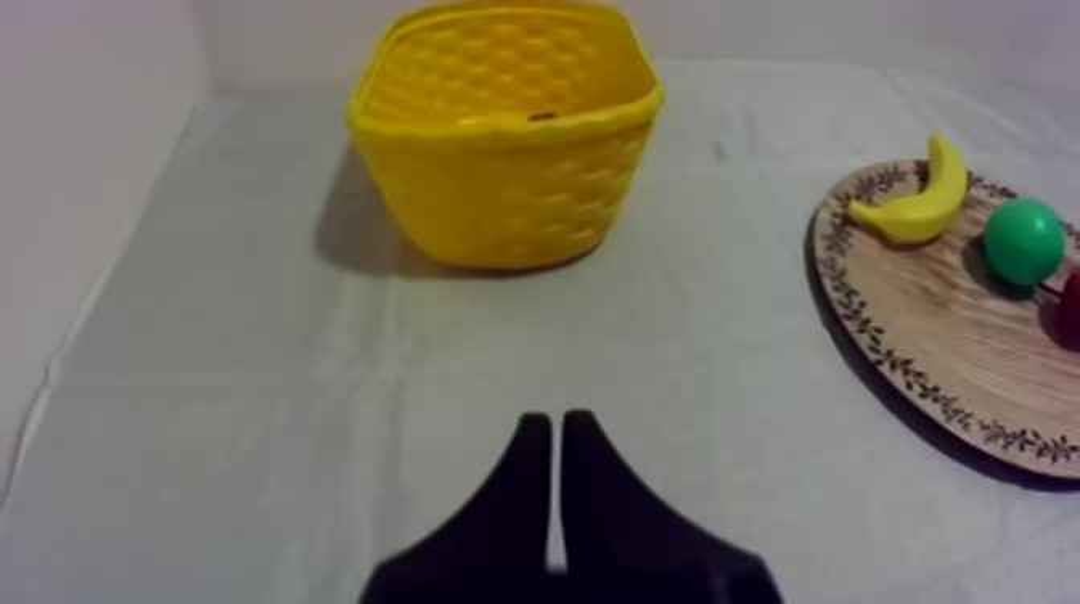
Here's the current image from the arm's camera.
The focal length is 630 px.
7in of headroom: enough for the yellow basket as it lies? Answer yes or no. Yes.
